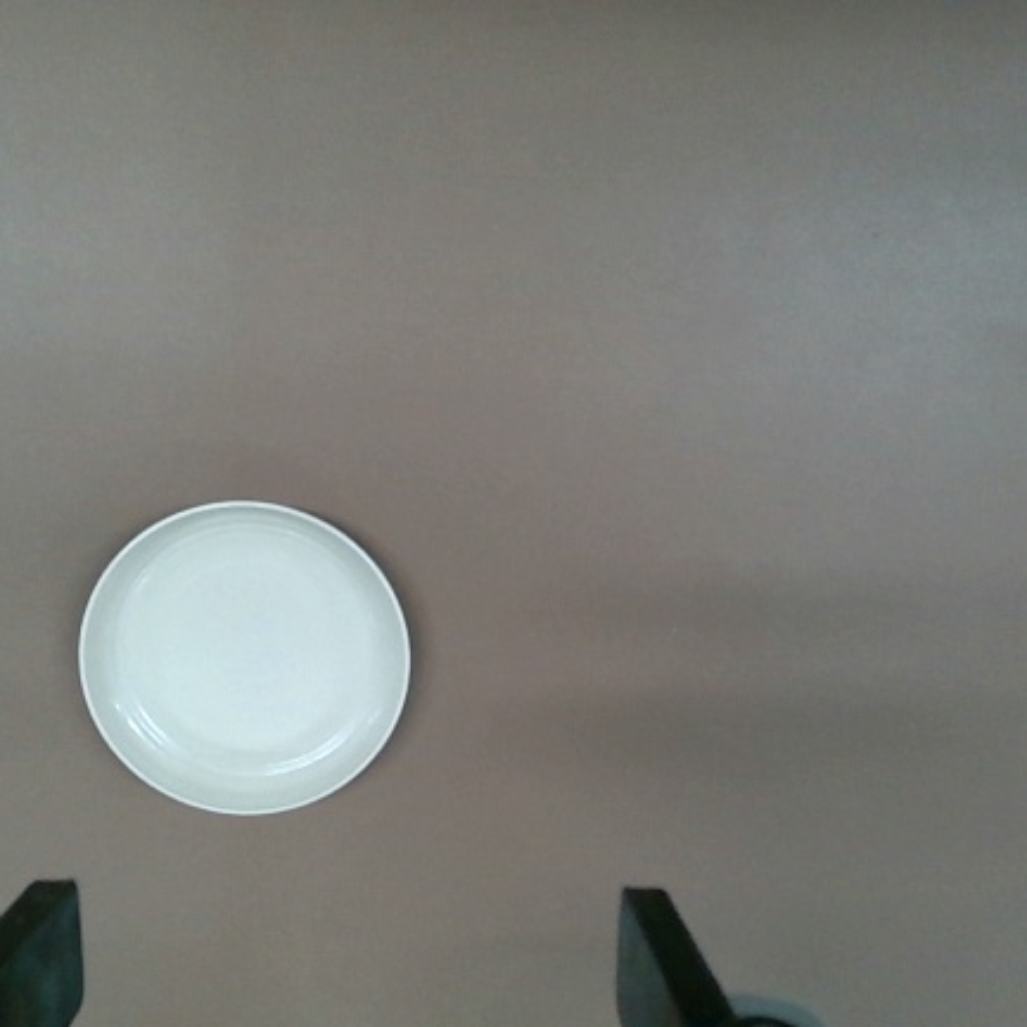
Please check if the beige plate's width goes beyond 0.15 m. Yes.
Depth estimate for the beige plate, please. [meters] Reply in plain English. From the lens, the beige plate is about 0.57 m away.
